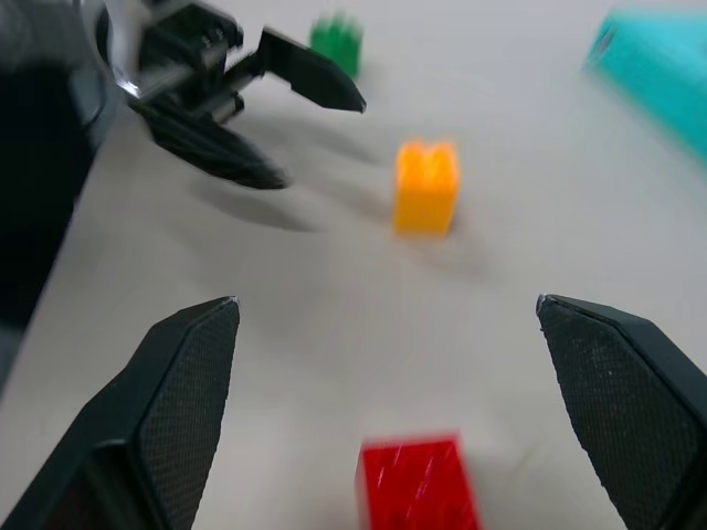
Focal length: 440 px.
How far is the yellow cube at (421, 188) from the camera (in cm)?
21.3
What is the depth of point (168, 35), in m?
0.207
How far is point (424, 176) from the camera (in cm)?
21.6
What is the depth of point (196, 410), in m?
0.073
